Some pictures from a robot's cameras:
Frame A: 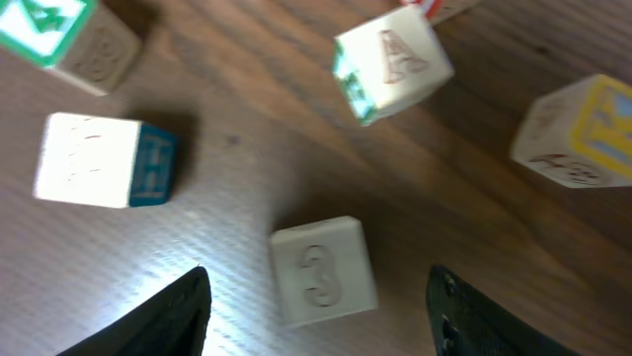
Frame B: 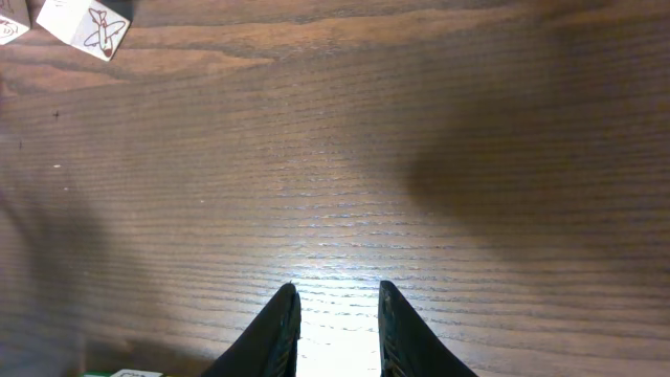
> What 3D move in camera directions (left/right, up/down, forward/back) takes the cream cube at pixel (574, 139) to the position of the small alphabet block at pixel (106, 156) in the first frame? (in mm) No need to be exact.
158 mm left; 6 mm down; 1 mm back.
